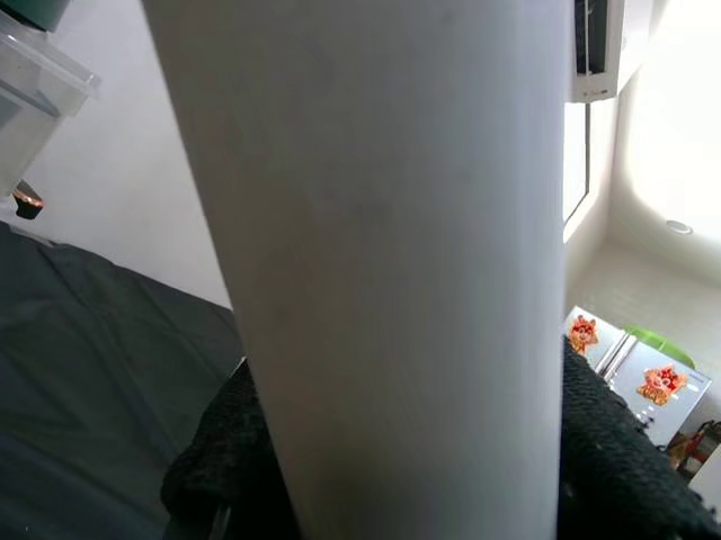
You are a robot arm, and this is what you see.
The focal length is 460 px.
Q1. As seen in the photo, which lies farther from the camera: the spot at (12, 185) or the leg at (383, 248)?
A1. spot at (12, 185)

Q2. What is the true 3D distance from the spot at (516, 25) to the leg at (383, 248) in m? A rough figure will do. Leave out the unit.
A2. 0.03

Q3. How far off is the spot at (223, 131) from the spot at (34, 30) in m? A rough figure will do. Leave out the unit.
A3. 0.40

